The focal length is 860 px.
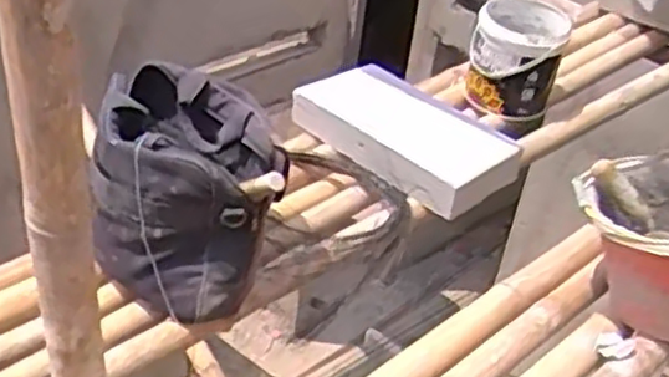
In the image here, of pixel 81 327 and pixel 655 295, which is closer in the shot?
pixel 81 327

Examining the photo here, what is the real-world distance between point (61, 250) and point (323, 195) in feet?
2.457

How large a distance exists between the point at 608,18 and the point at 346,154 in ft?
3.386

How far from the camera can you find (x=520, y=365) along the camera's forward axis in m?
1.297

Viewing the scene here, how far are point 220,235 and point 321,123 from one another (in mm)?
522

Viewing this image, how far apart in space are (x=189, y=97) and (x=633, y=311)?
0.746 m

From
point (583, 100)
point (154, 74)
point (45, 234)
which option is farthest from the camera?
point (583, 100)

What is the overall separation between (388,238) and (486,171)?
10.94 inches

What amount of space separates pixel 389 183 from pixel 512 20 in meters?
0.547

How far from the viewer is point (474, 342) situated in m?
1.296

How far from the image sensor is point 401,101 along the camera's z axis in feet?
5.617

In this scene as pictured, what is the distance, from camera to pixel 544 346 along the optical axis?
131.0cm

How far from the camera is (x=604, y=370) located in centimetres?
124.3

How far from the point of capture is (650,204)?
1.404m

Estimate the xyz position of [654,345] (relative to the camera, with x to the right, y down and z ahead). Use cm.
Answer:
(47.8, 23.4, 127.2)

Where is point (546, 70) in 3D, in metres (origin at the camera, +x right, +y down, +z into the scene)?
(0.452, -0.251, 1.843)

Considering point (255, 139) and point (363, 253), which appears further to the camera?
point (363, 253)

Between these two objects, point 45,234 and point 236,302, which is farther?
point 236,302

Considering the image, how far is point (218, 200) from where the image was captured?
1.126 meters

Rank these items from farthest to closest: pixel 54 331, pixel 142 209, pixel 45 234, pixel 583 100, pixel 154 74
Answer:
pixel 583 100 → pixel 154 74 → pixel 142 209 → pixel 54 331 → pixel 45 234

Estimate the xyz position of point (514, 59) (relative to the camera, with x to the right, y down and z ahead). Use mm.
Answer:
(367, -263, 1764)

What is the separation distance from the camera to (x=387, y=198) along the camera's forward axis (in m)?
1.532

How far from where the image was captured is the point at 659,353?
1.275 metres
